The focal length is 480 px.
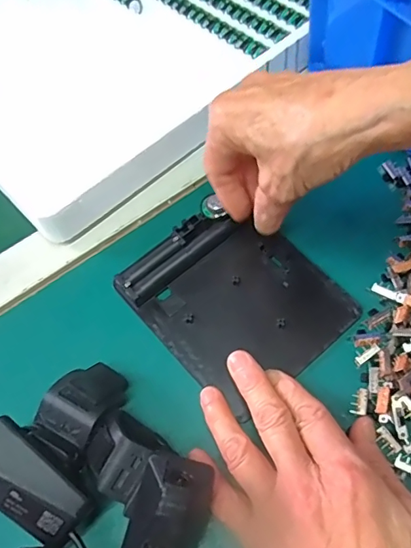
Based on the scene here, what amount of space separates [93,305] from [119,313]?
0.068 feet

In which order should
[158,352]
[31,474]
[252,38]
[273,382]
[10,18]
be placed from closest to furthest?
[31,474]
[273,382]
[158,352]
[252,38]
[10,18]

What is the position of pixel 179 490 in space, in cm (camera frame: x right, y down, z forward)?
(-1.1, 9.5, 20.5)

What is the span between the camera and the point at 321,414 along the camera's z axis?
0.804 ft

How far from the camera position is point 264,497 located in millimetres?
233

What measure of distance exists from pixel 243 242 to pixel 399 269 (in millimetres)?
106

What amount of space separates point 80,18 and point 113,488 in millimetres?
409

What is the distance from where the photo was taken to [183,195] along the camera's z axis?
0.364 m

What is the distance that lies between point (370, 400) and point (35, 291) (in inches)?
9.30

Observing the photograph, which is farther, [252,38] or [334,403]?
[252,38]

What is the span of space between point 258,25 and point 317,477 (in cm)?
36.3

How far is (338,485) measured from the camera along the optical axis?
0.211 meters

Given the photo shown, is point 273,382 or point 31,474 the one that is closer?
point 31,474

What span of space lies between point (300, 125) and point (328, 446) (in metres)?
0.154

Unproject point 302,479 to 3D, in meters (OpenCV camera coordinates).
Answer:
(0.047, 0.099, 0.222)

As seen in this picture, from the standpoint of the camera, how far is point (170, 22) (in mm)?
436

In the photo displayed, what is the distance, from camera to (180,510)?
0.203m

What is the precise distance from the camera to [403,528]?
0.669 ft

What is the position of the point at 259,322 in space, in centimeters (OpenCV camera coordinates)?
(3.5, 3.2, 30.9)

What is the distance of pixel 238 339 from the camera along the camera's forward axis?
0.303 meters

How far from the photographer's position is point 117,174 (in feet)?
1.133

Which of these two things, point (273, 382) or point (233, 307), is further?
point (233, 307)

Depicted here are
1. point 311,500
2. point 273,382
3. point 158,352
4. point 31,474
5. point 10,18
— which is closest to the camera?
point 311,500
